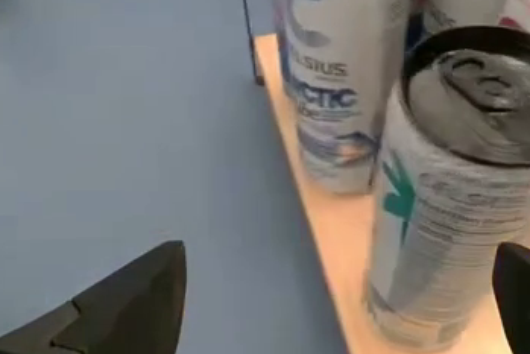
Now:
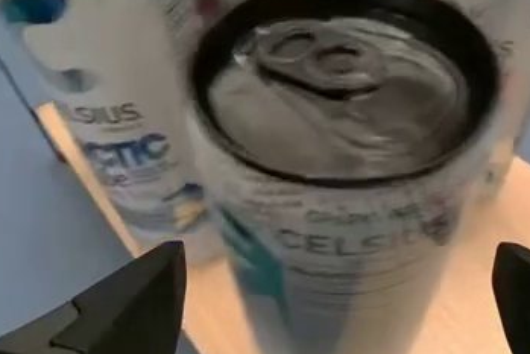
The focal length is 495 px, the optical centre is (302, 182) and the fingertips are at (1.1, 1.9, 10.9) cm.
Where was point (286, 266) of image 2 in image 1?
[417, 197]
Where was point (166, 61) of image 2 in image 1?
[377, 42]
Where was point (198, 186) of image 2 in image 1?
[364, 135]
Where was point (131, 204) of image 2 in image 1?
[312, 133]
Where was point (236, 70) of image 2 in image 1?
[428, 72]
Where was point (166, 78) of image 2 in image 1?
[372, 53]
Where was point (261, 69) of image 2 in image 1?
[444, 76]
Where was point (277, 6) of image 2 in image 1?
[469, 39]
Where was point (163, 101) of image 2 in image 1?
[365, 68]
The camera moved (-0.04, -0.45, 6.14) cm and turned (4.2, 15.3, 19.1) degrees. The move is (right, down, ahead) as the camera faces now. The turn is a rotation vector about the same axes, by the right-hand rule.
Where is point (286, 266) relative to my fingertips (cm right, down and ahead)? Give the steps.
Same point in image 1: (417, 197)
Lens distortion: small
Corrected for the turn = (417, 197) rotated by (-4.2, -15.3, -19.1) degrees = (290, 216)
Parallax in y = 216 - 266 = -50 px
Pixels from centre = 216 - 182 = 34 px
Depth = (focal length * move down - pixels from centre * move ahead) / parallax = (495 * (-0.45) - 34 * 6.14) / (-50) = (-222.75 - 208.76) / (-50) = -431.51 / (-50) = 8.6 cm
Right of the camera = (x - centre x) * depth / focal length = (286 - 302) * 8.6 / 495 = -0.3 cm
Down from the camera = (y - centre y) * depth / focal length = (266 - 182) * 8.6 / 495 = 1.5 cm
Offset = (right, down, depth) - fingertips = (-0.3, 1.5, 8.6) - (1.1, 1.9, 10.9) = (-1.4, -0.4, -2.3) cm
Between the fingers? maybe
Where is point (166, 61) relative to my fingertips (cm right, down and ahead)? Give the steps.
Same point in image 1: (377, 42)
Lens distortion: small
Corrected for the turn = (377, 42) rotated by (-4.2, -15.3, -19.1) degrees = (203, 84)
Parallax in x = 203 - 166 = 37 px
Pixels from centre = 203 - 302 = -99 px
Depth = (focal length * move right - pixels from centre * move ahead) / parallax = (495 * (-0.04) - (-99) * 6.14) / 37 = (-19.8 - (-607.86)) / 37 = 588.06 / 37 = 15.9 cm
Right of the camera = (x - centre x) * depth / focal length = (166 - 302) * 15.9 / 495 = -4.4 cm
Down from the camera = (y - centre y) * depth / focal length = (61 - 182) * 15.9 / 495 = -3.9 cm
Offset = (right, down, depth) - fingertips = (-4.4, -3.9, 15.9) - (1.1, 1.9, 10.9) = (-5.5, -5.8, 5.0) cm
Between the fingers? no
